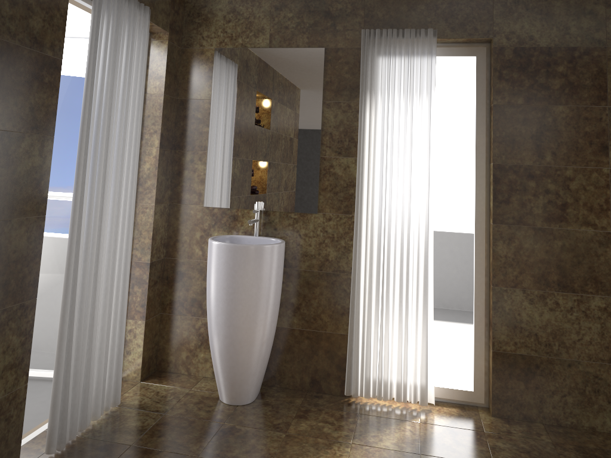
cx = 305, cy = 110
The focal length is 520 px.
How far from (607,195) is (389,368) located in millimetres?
1612

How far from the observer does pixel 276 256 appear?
9.76ft

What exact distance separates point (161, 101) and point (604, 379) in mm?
3051

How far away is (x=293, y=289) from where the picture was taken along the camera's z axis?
3234 mm

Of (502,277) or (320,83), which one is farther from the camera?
(320,83)

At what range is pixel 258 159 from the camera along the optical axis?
3.38m

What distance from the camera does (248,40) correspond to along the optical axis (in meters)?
3.51

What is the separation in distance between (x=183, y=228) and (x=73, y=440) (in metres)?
1.29

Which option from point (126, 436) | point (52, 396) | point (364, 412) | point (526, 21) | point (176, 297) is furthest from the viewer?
point (176, 297)

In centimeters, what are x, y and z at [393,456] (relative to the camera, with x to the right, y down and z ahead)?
(42, 164, 245)

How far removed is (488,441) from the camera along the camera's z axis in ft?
8.64

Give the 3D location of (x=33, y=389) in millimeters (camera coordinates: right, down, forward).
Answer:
(-1603, 1648, 3041)

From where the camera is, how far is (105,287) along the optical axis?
106 inches

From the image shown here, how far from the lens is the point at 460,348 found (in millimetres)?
4163

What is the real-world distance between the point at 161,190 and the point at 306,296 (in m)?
1.15

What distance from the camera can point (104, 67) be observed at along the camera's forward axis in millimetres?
2639

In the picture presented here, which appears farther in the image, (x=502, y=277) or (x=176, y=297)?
(x=176, y=297)

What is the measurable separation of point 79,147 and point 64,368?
1.02 meters

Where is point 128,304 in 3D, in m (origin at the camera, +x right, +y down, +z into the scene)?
(-1.11, 1.22, 3.23)

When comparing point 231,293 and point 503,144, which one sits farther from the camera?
point 503,144

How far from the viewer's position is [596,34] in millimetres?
3063

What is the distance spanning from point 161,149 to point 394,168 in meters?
1.50

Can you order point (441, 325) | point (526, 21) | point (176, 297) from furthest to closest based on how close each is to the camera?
point (441, 325) → point (176, 297) → point (526, 21)
